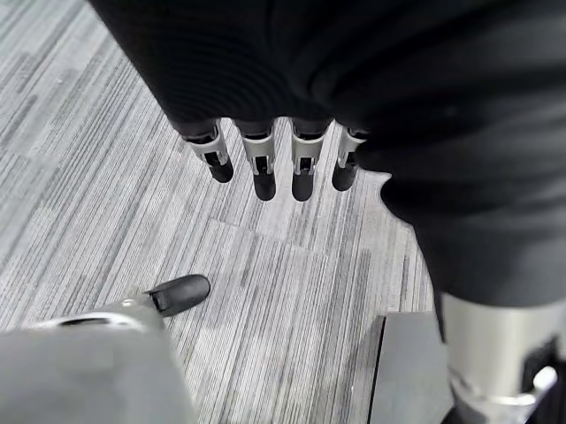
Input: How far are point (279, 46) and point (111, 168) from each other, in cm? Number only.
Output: 63.5
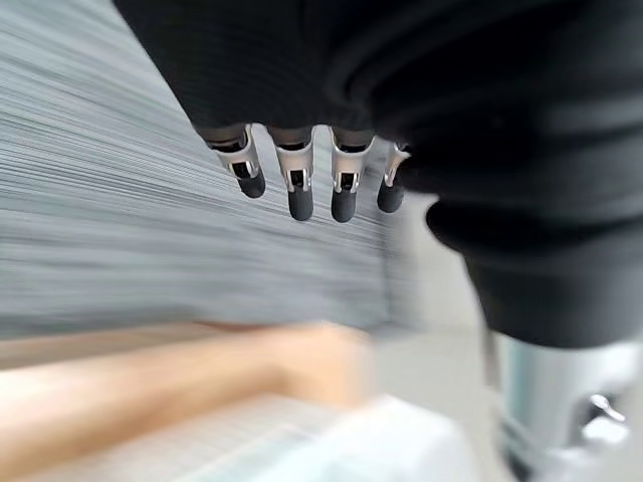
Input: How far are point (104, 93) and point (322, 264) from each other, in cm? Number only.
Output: 60.5
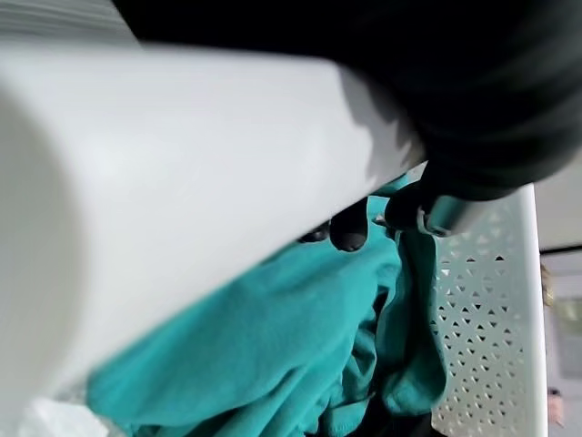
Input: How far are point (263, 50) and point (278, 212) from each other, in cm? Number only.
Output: 3.3
